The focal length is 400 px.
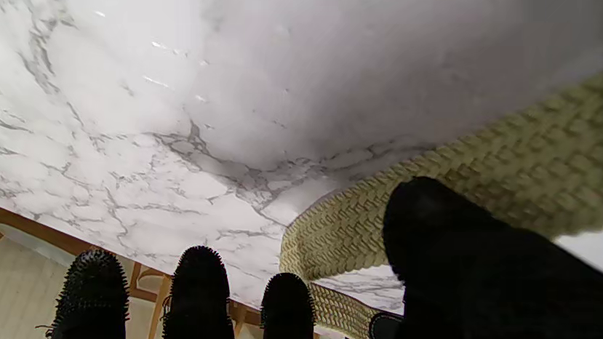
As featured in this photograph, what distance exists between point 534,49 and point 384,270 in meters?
0.189

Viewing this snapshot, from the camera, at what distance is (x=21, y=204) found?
297 mm

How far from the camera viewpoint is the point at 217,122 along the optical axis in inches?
5.49

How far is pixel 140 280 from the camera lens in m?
0.511

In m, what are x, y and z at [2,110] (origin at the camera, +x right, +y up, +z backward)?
(-0.129, 0.025, -0.166)

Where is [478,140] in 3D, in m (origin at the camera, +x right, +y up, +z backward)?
(0.048, 0.008, -0.110)

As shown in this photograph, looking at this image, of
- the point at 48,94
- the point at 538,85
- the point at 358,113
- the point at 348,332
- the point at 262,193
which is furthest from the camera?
the point at 348,332

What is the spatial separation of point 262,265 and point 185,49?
0.224 m

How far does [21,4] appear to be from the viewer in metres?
0.107

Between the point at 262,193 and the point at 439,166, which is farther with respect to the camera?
the point at 262,193

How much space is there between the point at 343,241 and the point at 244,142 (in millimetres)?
54

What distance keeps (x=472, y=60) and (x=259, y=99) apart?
5.9 centimetres

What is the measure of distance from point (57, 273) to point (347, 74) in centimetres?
44.7

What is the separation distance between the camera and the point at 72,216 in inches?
11.87

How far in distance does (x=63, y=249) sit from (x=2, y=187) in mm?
190

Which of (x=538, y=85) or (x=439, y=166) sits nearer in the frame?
(x=538, y=85)

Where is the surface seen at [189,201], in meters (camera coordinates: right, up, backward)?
(-0.062, -0.018, -0.217)

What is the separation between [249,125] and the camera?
137 mm

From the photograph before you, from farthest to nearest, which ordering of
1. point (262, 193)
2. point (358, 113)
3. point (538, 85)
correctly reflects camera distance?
point (262, 193) > point (358, 113) > point (538, 85)

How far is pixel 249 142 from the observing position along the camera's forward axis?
147mm

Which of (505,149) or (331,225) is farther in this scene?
(331,225)

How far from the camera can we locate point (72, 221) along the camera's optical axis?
0.316 m

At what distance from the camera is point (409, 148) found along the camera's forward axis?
0.427ft
